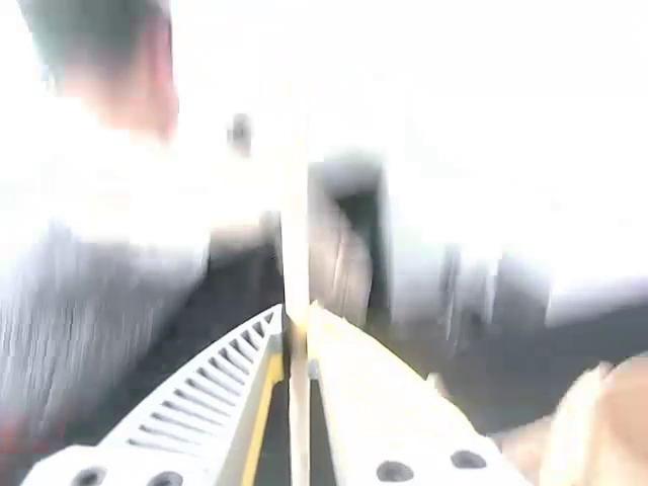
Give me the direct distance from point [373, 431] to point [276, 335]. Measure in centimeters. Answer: Around 3.9cm.
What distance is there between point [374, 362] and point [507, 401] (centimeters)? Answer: Around 41.4cm.
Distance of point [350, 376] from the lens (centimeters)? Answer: Around 9.9cm.
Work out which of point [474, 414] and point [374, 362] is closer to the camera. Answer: Point [374, 362].
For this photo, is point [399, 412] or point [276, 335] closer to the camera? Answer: Point [399, 412].
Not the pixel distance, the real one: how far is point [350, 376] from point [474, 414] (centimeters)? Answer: Around 40.3cm.
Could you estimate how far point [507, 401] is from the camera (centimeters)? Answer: Around 45.7cm.
